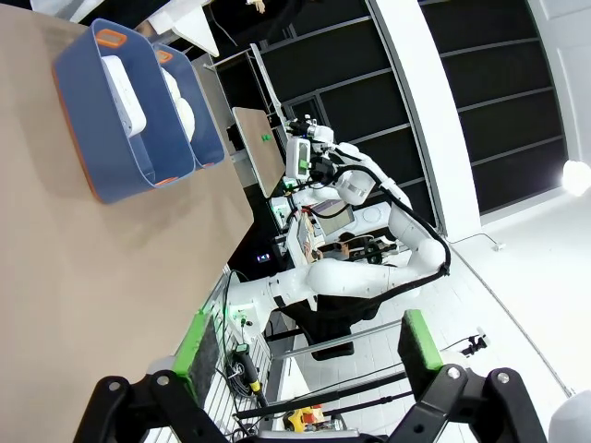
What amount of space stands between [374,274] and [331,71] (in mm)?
3794

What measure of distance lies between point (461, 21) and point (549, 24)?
1.36 metres

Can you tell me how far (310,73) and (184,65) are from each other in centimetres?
382.4

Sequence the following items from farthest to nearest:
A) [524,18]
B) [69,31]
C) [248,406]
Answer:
1. [524,18]
2. [248,406]
3. [69,31]

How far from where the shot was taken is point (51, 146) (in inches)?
13.77

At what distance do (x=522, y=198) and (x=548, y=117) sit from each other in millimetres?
1268

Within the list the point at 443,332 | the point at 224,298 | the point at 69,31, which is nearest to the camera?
the point at 69,31

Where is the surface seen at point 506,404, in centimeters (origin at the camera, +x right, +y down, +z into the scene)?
(6.4, 5.4, 7.7)

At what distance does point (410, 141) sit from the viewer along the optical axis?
169.21 inches

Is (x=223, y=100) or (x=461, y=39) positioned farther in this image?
(x=223, y=100)

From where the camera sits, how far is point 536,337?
2183 mm

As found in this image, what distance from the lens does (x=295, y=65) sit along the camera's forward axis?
411.3 cm

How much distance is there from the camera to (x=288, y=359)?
4.367ft

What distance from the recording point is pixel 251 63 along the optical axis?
419.3 centimetres

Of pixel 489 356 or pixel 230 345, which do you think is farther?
pixel 489 356

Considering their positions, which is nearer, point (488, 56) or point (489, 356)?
point (489, 356)

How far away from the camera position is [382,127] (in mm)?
4278

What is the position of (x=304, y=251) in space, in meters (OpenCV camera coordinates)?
(0.070, 0.184, 2.467)

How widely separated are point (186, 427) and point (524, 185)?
510.9cm

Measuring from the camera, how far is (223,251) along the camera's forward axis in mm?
817

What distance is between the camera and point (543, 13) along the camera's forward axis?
294.2cm

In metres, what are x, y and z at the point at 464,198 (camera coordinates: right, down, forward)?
(2.272, -0.371, 4.110)

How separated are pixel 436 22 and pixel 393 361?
12.998 ft
